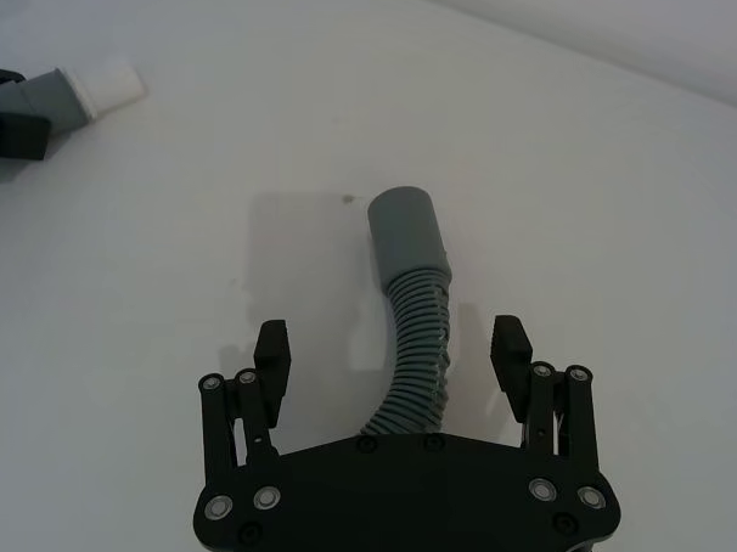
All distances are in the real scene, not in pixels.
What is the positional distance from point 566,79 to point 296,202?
17.5 cm

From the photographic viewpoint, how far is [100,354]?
188mm

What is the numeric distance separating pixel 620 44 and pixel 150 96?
10.58 inches

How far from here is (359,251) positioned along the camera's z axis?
0.716 feet

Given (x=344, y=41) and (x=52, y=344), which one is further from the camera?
(x=344, y=41)

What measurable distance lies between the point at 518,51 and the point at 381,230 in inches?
6.80

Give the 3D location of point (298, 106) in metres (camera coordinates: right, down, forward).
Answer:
(-0.036, -0.088, 0.249)

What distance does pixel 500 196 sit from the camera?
0.773 feet

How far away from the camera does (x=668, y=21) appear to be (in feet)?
0.86

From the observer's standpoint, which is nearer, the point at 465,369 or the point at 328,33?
the point at 465,369

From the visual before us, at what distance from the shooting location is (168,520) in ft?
0.52

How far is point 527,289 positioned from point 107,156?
8.14 inches

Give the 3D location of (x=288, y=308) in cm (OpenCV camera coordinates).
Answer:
(-3.4, 1.4, 20.5)

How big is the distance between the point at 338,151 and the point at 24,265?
0.15 m

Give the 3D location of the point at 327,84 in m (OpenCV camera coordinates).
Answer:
(-0.022, -0.103, 0.257)

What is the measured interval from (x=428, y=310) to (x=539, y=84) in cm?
17.9

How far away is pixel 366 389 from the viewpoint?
18.8 cm

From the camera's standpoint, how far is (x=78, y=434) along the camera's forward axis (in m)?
0.17

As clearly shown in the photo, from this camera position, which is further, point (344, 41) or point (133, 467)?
point (344, 41)

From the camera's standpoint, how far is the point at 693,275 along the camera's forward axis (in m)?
0.22

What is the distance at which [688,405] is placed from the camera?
0.612ft
